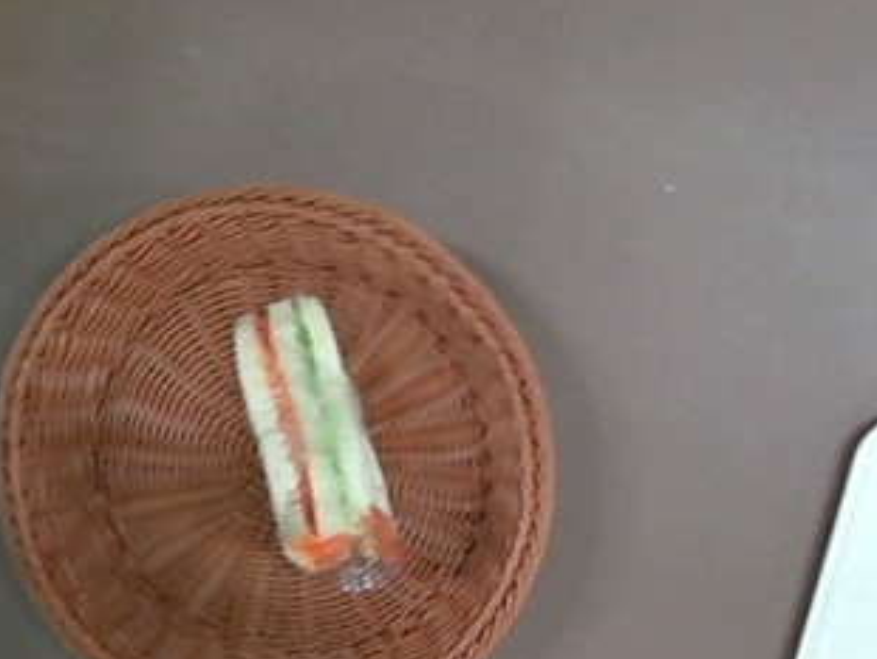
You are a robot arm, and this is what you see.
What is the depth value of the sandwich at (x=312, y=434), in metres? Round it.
0.53 m
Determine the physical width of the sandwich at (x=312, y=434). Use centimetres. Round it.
5 cm
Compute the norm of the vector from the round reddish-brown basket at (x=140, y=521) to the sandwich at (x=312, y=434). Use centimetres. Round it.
15 cm
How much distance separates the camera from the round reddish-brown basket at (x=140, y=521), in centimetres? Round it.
62 cm
